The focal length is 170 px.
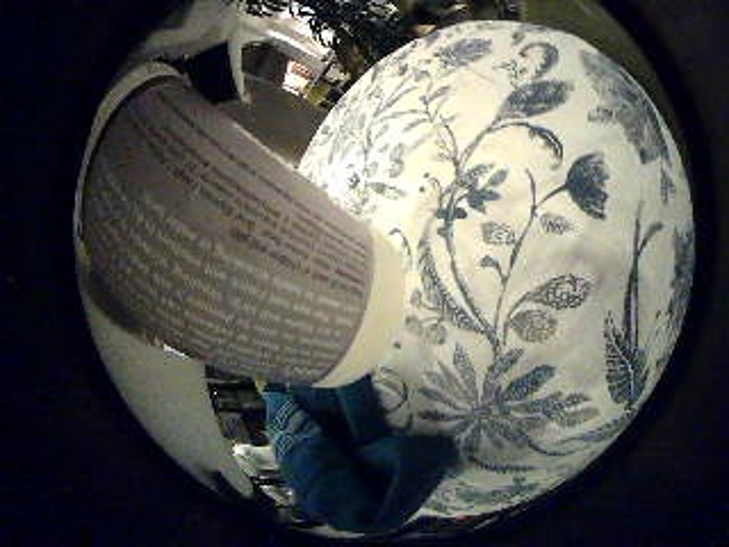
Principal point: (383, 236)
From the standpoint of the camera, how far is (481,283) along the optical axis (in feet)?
0.302

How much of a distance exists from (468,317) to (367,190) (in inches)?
6.33

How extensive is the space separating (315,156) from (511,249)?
45.7 cm

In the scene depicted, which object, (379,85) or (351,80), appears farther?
(351,80)

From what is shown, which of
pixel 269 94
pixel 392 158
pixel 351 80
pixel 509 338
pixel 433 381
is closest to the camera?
pixel 509 338

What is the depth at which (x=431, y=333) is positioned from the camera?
0.107 metres

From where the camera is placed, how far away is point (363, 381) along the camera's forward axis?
0.126 metres

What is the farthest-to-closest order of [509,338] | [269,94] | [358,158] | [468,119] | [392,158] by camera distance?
[269,94]
[358,158]
[392,158]
[468,119]
[509,338]

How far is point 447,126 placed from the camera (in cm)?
13.1

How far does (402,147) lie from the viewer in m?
0.168

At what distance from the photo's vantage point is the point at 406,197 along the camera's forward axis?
0.150 metres

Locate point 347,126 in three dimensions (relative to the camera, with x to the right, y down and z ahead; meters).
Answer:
(-0.075, -0.198, 0.294)

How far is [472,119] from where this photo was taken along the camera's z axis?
0.114m

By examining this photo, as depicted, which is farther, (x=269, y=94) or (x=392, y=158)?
(x=269, y=94)

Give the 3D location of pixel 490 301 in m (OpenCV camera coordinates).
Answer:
(0.061, 0.042, 0.085)

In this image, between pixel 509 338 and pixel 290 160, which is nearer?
pixel 509 338

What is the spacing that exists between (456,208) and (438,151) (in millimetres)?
55

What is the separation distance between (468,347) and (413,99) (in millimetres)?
244

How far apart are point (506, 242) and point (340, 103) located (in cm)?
48.7

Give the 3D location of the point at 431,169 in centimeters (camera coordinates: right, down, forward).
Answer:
(3.7, -5.0, 13.5)

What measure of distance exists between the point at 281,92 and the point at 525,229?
68.38 inches

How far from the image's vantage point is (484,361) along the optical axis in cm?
7.7

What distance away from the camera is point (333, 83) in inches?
89.97
